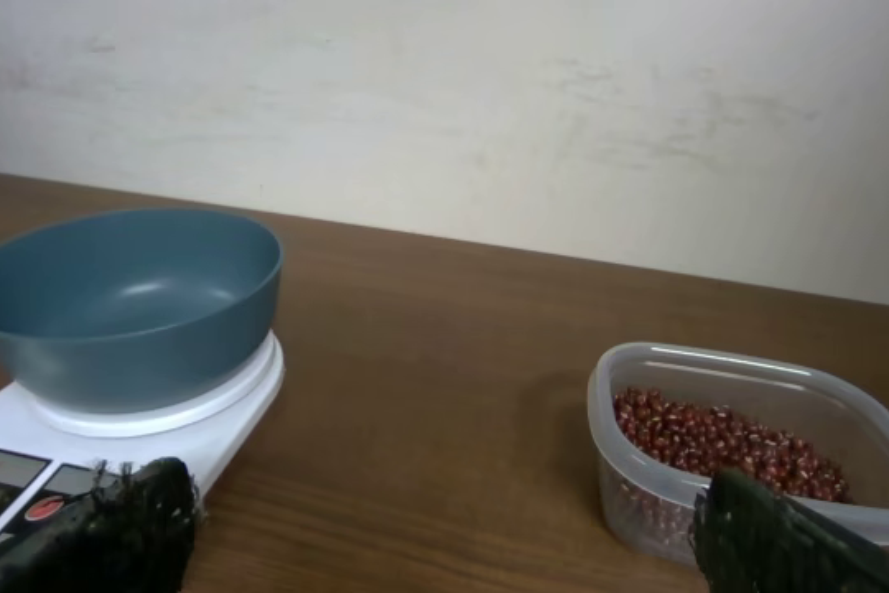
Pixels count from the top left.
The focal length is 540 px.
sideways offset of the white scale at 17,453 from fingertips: Left by 9.2 inches.
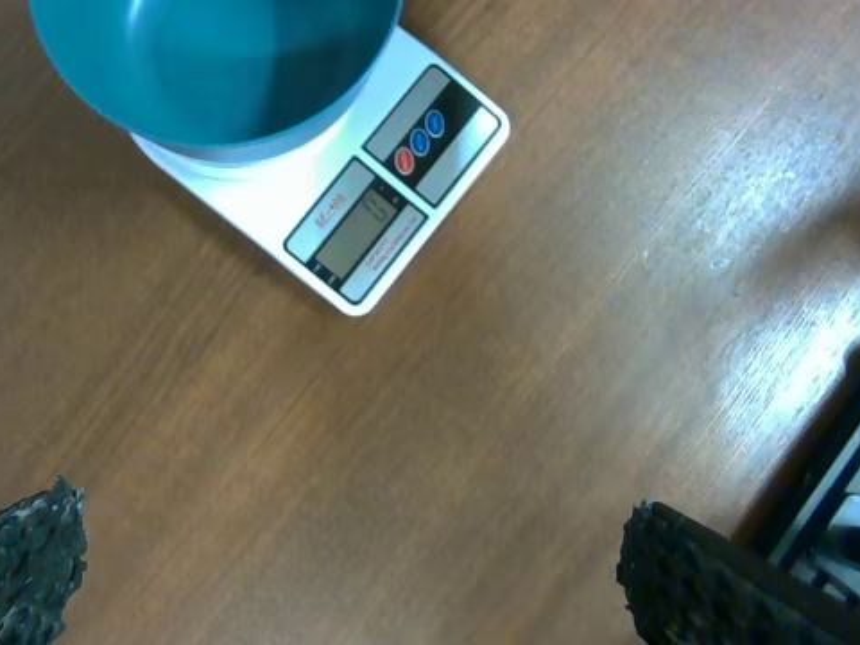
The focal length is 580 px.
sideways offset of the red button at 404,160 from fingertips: Right by 0.9 inches.
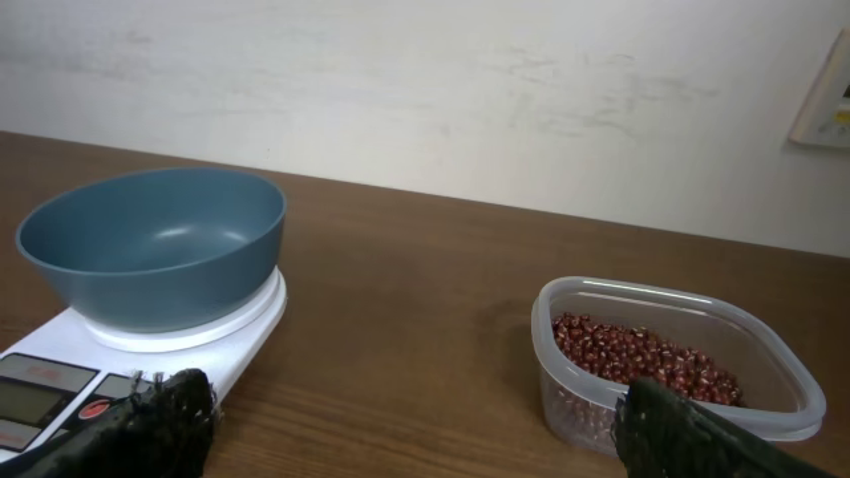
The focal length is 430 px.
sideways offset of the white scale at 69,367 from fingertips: Left by 9.2 inches.
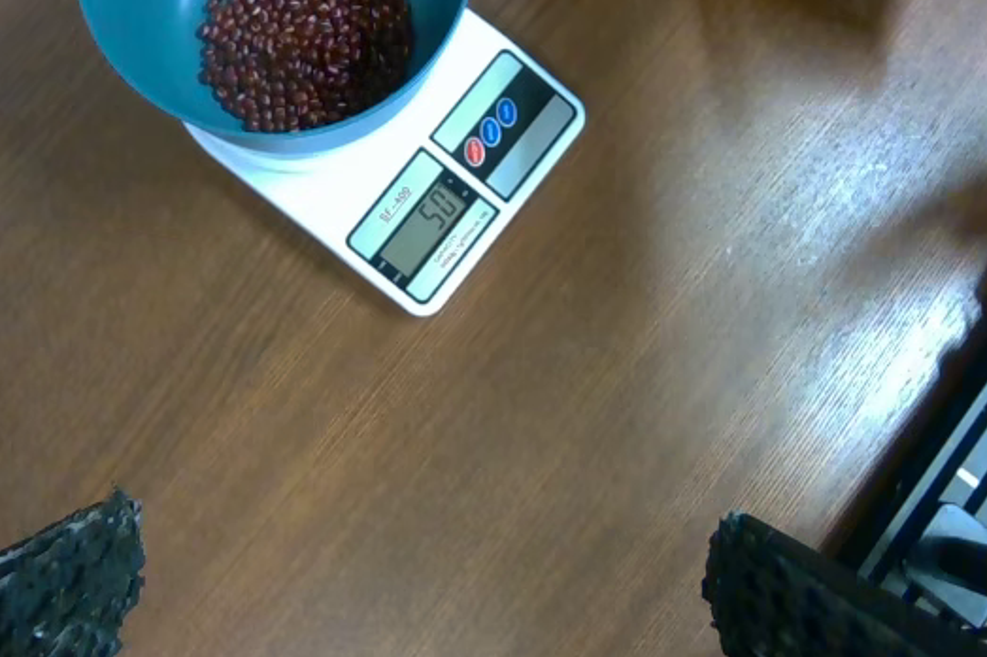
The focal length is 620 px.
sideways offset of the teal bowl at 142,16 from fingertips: Left by 5.3 inches.
